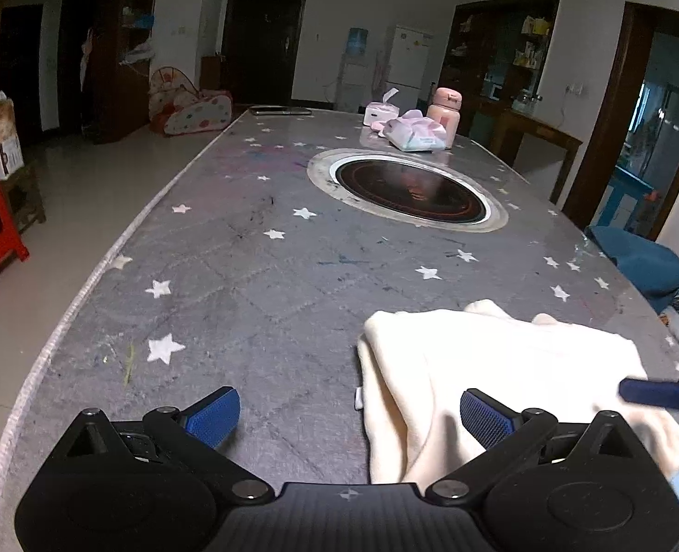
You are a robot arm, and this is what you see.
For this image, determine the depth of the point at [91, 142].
About 280.8 cm

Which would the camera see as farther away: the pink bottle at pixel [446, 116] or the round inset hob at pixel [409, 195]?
The pink bottle

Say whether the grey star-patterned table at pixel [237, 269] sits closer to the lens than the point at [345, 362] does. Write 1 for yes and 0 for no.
0

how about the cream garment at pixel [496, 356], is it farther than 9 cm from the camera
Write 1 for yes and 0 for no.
1

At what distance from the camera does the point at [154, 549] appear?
About 3.5 cm

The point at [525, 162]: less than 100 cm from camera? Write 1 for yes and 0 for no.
0

